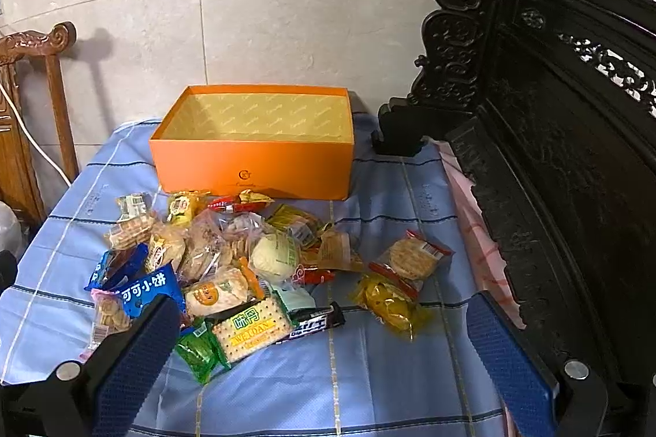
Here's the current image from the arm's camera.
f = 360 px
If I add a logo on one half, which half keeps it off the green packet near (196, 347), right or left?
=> Right
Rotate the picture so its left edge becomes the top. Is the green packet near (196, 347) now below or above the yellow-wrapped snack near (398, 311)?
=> Above
